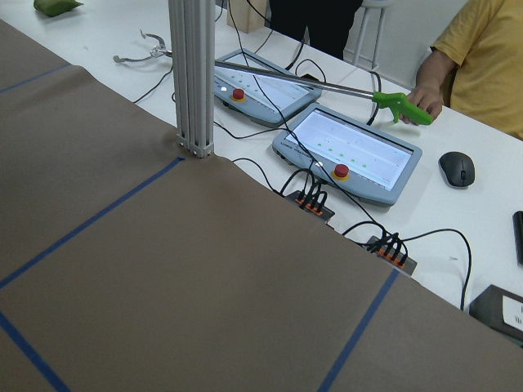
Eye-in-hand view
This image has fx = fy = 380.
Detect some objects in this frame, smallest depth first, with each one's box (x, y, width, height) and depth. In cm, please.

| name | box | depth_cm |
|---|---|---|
| aluminum extrusion post | [168, 0, 47, 158] | 50.9 |
| black box | [469, 285, 54, 60] | 59.6 |
| black computer mouse | [439, 151, 36, 37] | 86.2 |

